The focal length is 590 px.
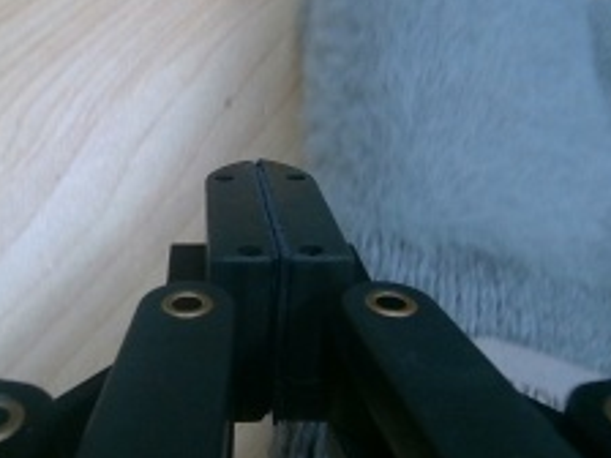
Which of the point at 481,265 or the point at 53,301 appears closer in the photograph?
the point at 53,301

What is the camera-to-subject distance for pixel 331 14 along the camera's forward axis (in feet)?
0.62

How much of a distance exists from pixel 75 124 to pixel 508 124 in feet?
0.44

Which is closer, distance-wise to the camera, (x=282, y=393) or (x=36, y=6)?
(x=282, y=393)

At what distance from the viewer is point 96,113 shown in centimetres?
18.2

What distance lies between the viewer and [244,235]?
0.09 meters

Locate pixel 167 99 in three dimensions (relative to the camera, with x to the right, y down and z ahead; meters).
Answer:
(-0.046, -0.044, 0.193)

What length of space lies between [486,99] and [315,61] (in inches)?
2.12

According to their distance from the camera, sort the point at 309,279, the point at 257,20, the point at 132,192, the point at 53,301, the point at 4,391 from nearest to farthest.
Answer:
the point at 4,391, the point at 309,279, the point at 53,301, the point at 132,192, the point at 257,20

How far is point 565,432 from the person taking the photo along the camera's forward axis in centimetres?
6.6

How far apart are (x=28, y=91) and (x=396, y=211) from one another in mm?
121

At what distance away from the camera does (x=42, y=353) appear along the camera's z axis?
0.15 m

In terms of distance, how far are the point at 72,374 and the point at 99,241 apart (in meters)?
0.04

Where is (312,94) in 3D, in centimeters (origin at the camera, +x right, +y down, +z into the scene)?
(0.2, -4.3, 19.1)

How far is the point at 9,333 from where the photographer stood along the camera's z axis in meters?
0.15

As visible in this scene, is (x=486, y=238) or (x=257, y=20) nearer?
(x=486, y=238)

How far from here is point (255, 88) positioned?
20.7cm

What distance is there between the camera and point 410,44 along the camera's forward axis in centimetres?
18.7

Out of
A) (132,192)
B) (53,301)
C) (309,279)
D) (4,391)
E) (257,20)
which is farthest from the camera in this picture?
(257,20)

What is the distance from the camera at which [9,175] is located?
0.542ft

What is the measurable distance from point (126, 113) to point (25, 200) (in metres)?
0.04

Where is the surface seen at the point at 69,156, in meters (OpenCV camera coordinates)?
(-0.073, -0.022, 0.173)

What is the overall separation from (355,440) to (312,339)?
0.61 inches
